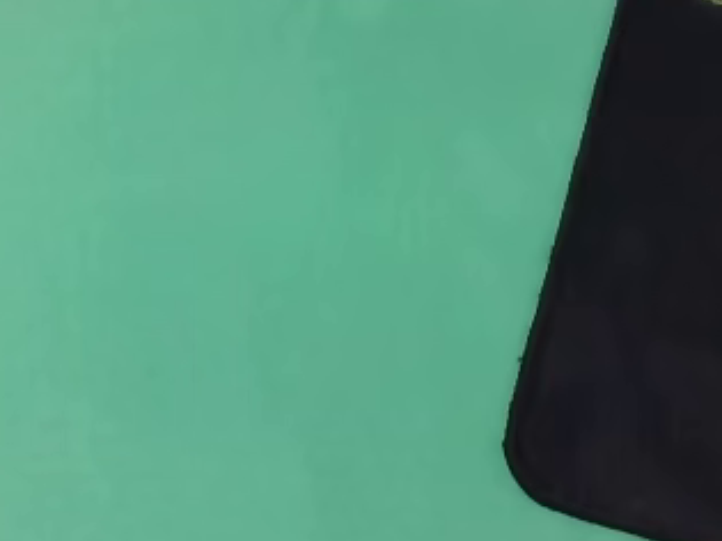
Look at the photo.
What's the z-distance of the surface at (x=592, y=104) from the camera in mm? 430
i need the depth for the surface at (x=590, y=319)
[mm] 392
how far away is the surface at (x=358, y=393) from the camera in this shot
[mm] 382
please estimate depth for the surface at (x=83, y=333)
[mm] 389
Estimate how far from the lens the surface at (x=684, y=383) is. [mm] 383
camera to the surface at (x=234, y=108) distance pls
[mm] 428
